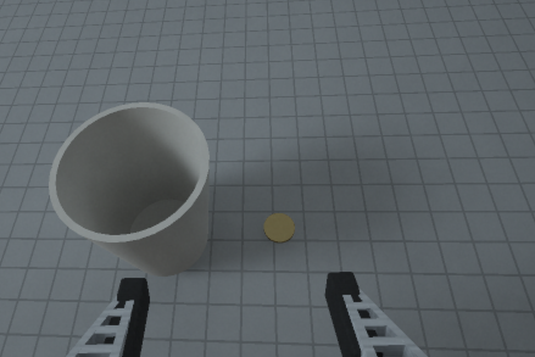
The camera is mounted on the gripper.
If you want to line up with the surface at (x=421, y=162), is it a left or a right move? right
Given the gripper's current pointing direction, how far ahead of the fingertips is the coin, in inches? A rough figure will do. 3
By how much should the gripper move forward to bring its tips level with the cup, in inches? A rough figure will do. 4
